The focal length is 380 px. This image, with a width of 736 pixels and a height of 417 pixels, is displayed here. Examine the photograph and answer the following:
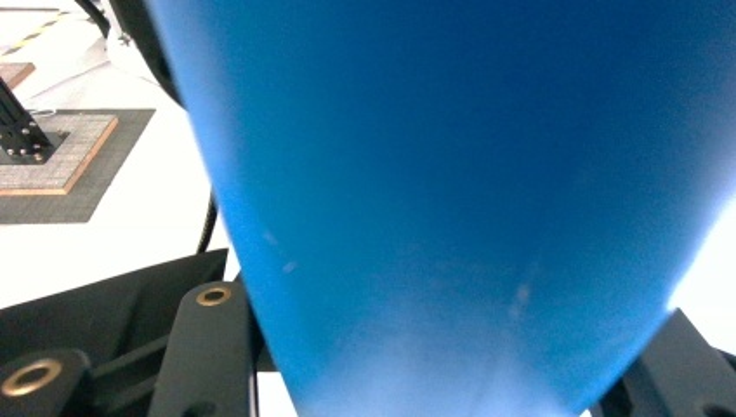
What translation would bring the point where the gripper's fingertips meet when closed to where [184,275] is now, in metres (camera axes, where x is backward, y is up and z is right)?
(-0.319, -0.071, -0.218)

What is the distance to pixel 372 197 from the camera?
0.044 m

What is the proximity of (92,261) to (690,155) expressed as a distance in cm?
121.7

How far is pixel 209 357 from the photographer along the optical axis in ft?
0.222

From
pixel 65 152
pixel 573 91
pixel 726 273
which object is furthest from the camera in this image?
pixel 65 152

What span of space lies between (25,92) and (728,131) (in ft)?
6.600

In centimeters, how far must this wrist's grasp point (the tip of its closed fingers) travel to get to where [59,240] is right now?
125.0

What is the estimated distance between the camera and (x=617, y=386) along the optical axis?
0.230 feet

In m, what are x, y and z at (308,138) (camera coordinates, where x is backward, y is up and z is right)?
(-0.041, 0.007, -0.006)

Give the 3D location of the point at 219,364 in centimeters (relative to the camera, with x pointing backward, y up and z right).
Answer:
(-6.7, -2.8, -2.6)

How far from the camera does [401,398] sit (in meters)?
0.068

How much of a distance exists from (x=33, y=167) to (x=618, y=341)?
1.559 meters

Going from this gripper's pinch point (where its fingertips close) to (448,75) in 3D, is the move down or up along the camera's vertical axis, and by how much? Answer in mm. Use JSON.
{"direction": "up", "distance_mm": 19}

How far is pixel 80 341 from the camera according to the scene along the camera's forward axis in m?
0.350

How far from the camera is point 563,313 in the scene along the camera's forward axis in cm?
5.4

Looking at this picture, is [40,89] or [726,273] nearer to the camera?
[726,273]

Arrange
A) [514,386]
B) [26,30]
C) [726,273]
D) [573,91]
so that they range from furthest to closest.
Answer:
[26,30] > [726,273] > [514,386] > [573,91]

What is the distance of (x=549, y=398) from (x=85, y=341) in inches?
16.54

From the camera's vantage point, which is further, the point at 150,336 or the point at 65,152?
the point at 65,152

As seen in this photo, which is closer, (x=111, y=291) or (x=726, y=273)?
(x=726, y=273)

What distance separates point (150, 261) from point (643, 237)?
3.715 ft

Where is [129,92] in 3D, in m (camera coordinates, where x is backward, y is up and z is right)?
(-1.519, 0.467, -0.965)

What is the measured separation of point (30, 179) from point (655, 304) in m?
1.519

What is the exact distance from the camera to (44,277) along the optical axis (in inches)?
37.18

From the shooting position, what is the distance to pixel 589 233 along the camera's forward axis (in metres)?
0.045

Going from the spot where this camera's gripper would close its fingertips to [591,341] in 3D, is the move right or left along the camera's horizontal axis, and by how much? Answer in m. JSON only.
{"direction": "right", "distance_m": 0.026}

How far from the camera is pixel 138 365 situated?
0.072 m
